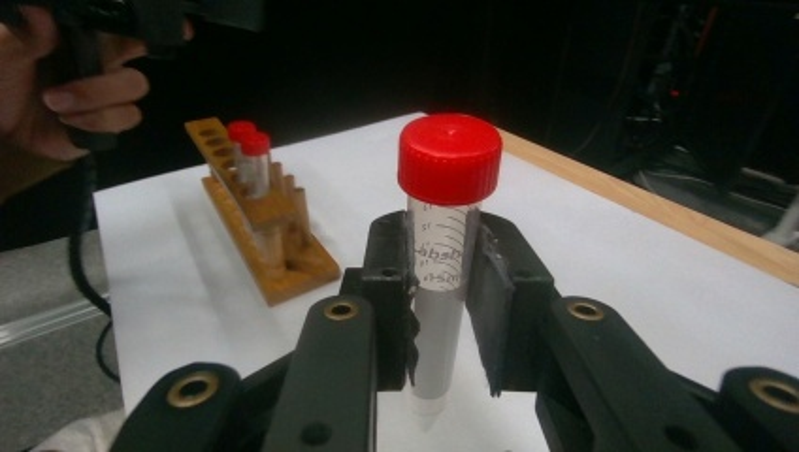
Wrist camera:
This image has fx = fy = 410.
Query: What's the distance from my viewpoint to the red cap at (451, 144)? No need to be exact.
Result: 3 in
